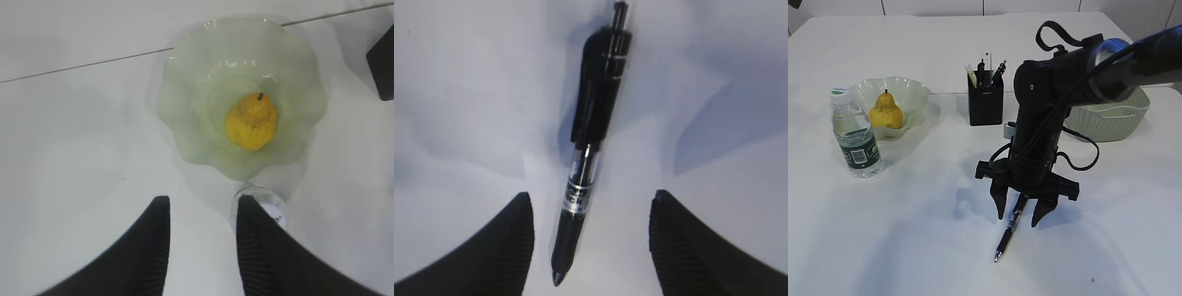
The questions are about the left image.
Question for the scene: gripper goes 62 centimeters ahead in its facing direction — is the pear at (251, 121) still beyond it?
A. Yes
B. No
B
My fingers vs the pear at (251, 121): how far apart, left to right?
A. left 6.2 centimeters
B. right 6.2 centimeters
B
